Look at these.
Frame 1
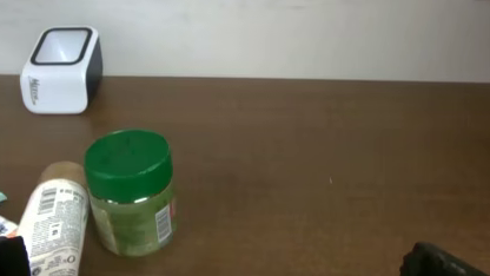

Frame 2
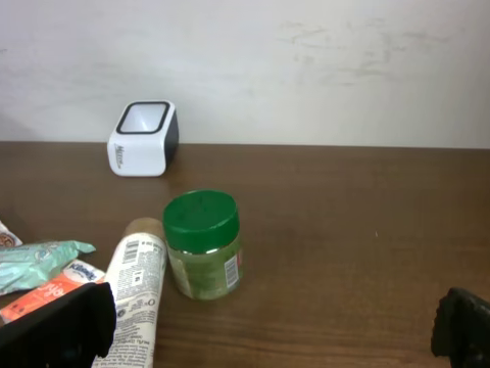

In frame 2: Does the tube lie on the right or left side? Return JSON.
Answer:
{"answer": "left"}
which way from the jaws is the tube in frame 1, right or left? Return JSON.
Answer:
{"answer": "left"}
